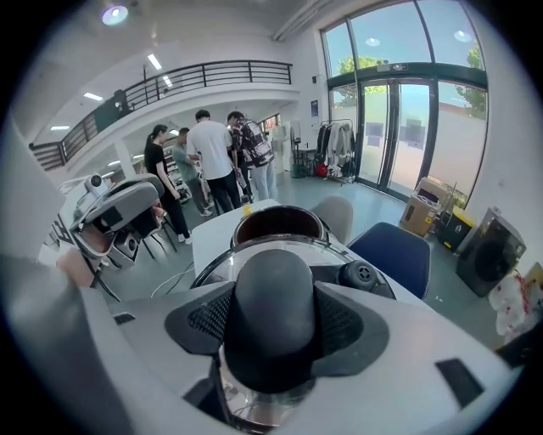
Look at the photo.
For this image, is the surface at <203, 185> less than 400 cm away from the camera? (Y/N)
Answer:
Y.
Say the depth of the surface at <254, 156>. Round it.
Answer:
170 cm.
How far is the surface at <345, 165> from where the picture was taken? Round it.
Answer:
314 cm.
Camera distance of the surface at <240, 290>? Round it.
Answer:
7 cm.
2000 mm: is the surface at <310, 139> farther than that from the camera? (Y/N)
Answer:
Y.
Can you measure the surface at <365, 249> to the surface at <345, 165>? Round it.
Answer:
343 cm.
